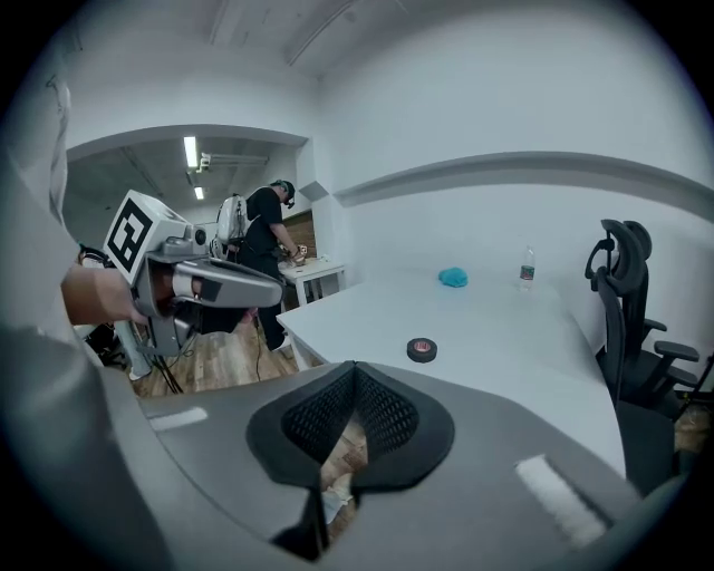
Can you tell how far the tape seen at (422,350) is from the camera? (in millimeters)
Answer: roughly 361 millimeters
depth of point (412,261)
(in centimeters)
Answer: roughly 134.5 centimeters
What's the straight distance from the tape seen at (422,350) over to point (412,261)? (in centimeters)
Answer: roughly 107.6 centimeters
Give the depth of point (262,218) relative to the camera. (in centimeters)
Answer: roughly 126.8 centimeters
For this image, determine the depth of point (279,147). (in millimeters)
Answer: roughly 2353 millimeters
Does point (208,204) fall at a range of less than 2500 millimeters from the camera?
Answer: no
